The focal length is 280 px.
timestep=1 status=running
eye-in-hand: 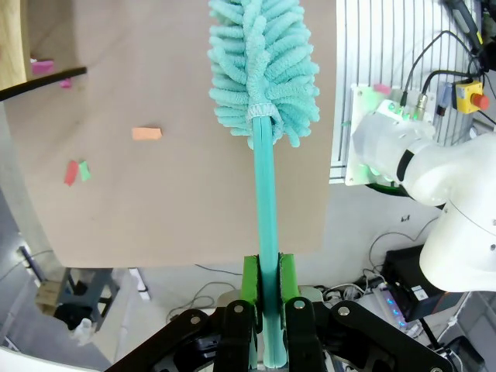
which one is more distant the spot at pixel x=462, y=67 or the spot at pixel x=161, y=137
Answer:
spot at pixel x=462, y=67
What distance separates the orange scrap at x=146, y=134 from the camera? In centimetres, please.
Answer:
42.4
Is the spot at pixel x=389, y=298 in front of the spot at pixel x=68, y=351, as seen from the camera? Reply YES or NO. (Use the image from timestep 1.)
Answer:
YES
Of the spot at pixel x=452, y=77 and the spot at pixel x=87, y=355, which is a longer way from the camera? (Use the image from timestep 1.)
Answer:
spot at pixel x=87, y=355
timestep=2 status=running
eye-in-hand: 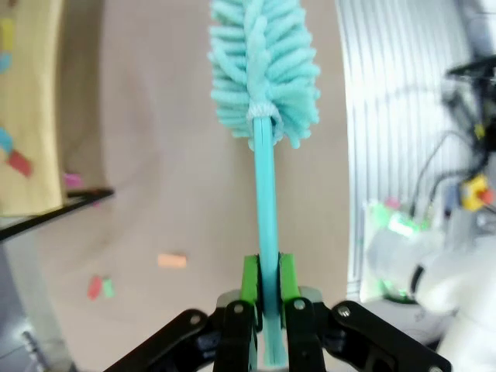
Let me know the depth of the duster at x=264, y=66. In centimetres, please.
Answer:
13.0
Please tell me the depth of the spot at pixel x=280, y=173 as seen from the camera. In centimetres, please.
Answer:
44.4
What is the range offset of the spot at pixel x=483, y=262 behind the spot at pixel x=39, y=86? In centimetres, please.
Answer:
5.6
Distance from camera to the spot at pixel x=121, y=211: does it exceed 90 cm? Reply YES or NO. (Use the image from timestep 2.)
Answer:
NO
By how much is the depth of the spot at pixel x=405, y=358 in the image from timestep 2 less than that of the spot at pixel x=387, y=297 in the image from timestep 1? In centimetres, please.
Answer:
174.1
